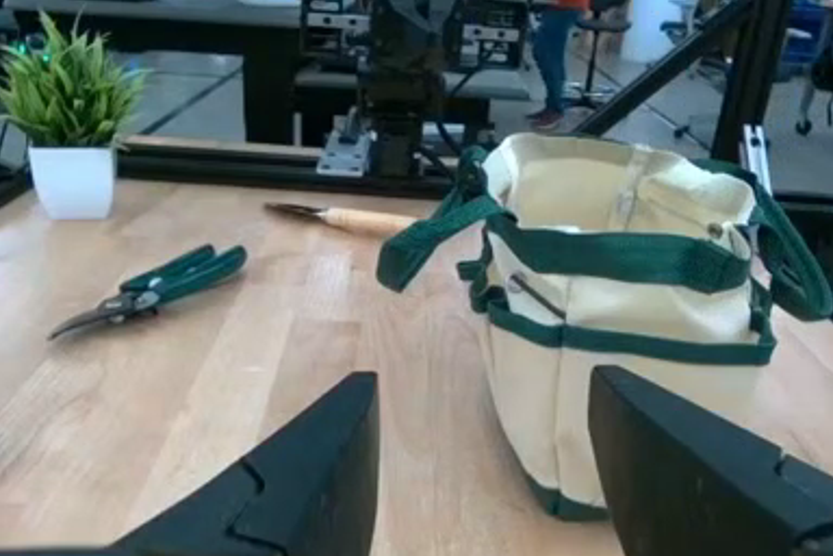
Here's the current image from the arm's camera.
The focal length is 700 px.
The lateral correction needed for the bag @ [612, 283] is to the right.
Along the tool axis, the bag sits beyond the tool tip by 0.168 metres.
